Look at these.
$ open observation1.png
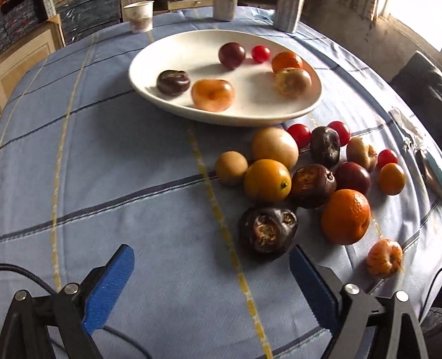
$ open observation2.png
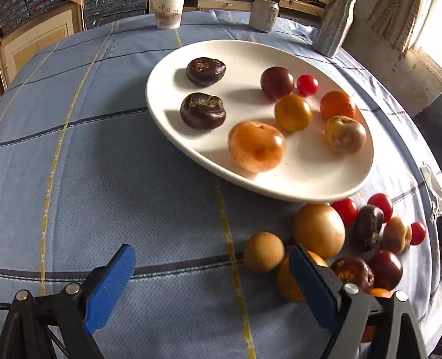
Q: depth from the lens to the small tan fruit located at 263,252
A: ~0.121 m.
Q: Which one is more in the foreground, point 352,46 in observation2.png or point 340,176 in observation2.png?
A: Point 340,176 in observation2.png.
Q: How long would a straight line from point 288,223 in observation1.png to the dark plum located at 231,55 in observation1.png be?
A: ~0.226 m.
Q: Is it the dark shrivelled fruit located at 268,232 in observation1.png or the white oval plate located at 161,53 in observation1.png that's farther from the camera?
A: The white oval plate.
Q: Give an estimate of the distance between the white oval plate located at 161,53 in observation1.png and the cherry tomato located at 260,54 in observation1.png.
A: ~0.151 m.
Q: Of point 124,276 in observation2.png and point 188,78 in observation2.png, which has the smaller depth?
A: Point 124,276 in observation2.png.
